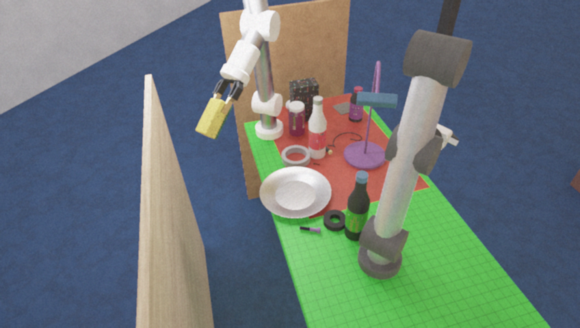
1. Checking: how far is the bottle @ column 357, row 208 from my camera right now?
97.0 centimetres.
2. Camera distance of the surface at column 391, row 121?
272.7 centimetres.
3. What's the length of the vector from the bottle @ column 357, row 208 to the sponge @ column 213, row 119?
44.9 centimetres.
